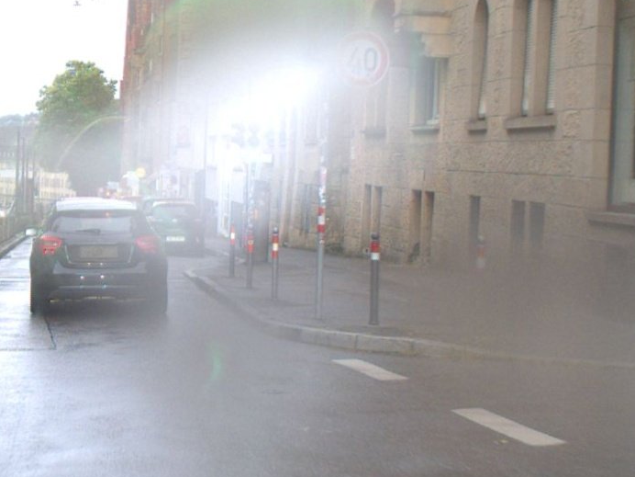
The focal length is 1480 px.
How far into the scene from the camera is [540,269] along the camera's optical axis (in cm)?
2183

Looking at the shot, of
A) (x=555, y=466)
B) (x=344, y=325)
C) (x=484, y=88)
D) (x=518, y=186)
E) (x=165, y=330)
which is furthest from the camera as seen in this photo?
(x=484, y=88)

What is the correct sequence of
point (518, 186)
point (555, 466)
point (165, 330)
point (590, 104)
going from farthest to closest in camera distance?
1. point (518, 186)
2. point (590, 104)
3. point (165, 330)
4. point (555, 466)

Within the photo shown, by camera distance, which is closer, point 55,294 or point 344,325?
point 344,325

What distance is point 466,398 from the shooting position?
1104 centimetres

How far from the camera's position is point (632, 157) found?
1978 centimetres

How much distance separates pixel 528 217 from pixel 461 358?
9515mm

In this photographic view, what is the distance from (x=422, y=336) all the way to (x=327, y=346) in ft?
3.29

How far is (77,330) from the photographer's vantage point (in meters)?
17.1

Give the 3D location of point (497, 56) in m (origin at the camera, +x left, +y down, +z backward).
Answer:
(-2.83, -2.76, -24.09)

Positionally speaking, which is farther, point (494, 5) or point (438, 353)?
point (494, 5)

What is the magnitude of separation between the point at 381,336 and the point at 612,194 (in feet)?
21.3

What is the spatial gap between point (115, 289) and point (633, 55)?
7.30 meters

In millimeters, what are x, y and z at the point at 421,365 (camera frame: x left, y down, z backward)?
(-897, 1053, -13286)

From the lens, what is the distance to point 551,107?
2209 cm

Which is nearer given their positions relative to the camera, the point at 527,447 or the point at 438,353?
the point at 527,447

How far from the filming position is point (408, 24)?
2674 centimetres

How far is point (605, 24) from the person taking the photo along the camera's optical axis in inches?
773

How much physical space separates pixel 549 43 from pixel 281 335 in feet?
26.5

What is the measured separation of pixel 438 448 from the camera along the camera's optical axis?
30.3 ft

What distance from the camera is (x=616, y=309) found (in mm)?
16841

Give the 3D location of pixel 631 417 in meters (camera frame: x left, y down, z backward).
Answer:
(-2.07, 1.13, -10.30)

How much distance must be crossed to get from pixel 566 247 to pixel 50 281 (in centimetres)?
719
